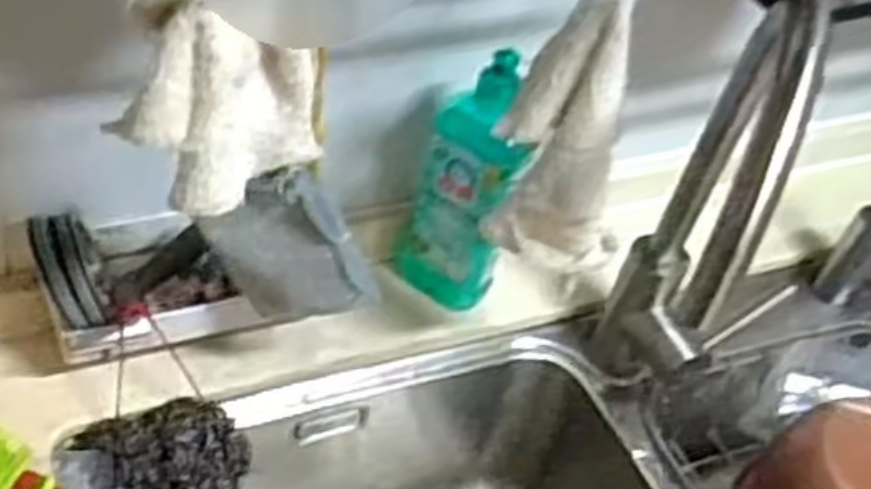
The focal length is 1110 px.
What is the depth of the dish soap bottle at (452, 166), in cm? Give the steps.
Endpoints: (514, 48), (432, 302)
True size: about 19.7 cm
Size in the image = sqrt((514 - 432)^2 + (302 - 48)^2) = 267 px
Depth = focal length * true size / size in the image = 1110 * 19.7 / 267 = 81.9 cm
